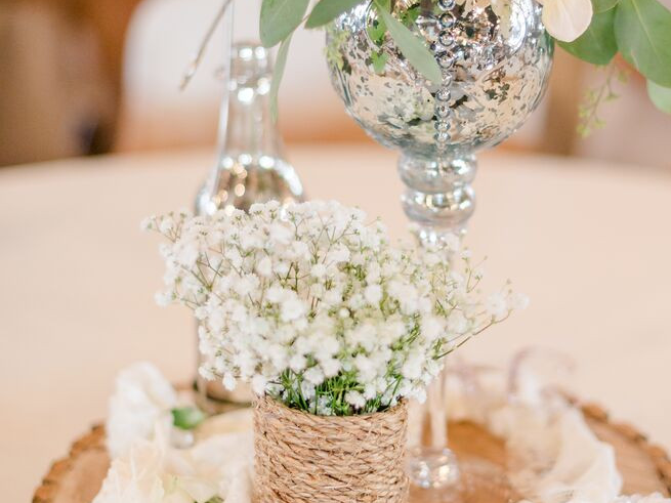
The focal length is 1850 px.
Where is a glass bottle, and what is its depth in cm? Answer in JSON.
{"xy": [245, 161], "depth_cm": 111.8}
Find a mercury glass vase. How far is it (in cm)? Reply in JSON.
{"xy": [443, 127], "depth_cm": 95.0}
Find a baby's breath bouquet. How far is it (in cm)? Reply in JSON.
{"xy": [322, 353], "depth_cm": 84.6}
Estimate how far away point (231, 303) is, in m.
0.863
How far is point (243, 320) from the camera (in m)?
0.856
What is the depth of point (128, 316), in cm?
133.3
